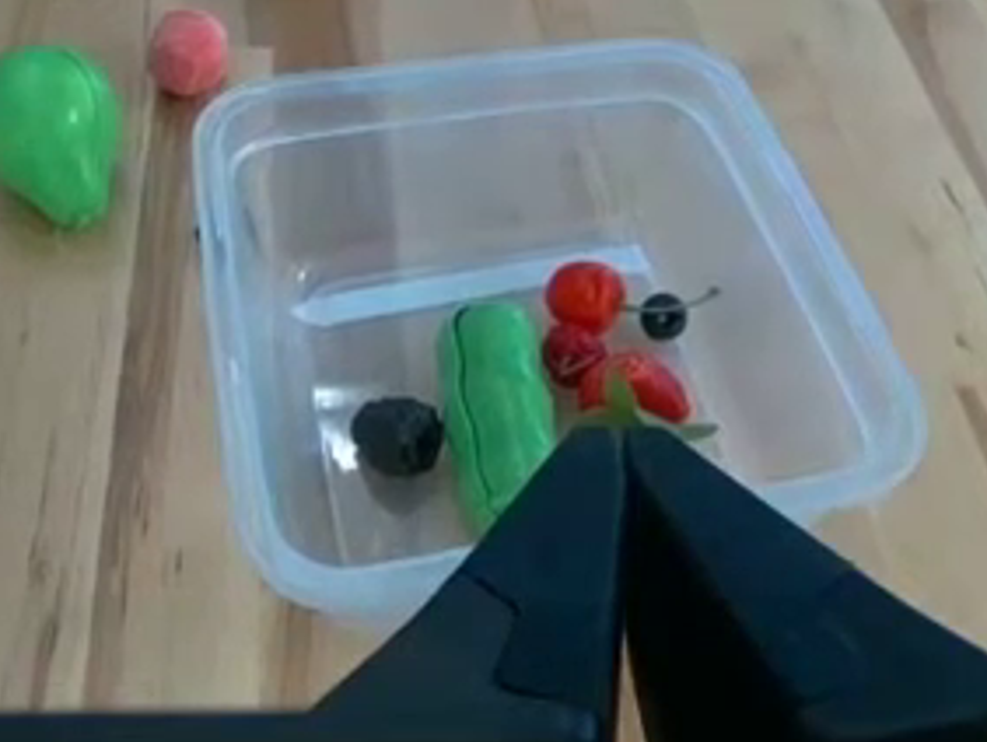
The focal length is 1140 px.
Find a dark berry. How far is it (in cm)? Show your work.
Location: (397, 421)
Endpoints: (351, 435), (442, 435)
Span in pixels = 442 - 351 = 91 px
Physical span ≈ 2.7 cm
Distance = focal length · physical span / span in pixels = 1140 · 2.7 / 91 = 33.8 cm
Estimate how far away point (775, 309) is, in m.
0.35
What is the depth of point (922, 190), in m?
0.44
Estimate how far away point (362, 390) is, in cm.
35.6
